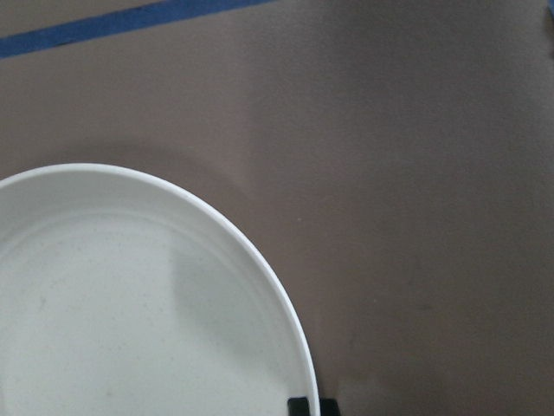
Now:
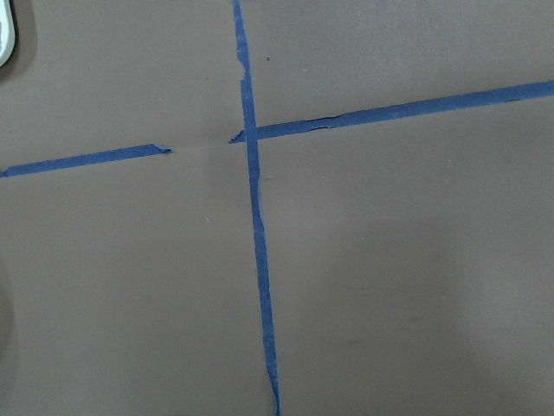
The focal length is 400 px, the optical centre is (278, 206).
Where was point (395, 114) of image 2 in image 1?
out of view
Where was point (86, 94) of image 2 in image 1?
out of view
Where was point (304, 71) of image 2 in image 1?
out of view
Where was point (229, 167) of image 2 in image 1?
out of view
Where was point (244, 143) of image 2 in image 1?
out of view
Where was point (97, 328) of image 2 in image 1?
out of view
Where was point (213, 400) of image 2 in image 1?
out of view
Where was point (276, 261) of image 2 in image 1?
out of view
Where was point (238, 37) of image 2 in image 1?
out of view
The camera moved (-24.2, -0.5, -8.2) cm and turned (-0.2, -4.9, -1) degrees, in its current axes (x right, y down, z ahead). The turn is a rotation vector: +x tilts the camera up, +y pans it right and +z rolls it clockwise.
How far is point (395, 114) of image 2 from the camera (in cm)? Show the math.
Same point in image 1: out of view, so can't triangulate
Estimated depth ≈ 29.9 cm
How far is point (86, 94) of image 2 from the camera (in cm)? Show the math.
Same point in image 1: out of view, so can't triangulate
Estimated depth ≈ 37.1 cm
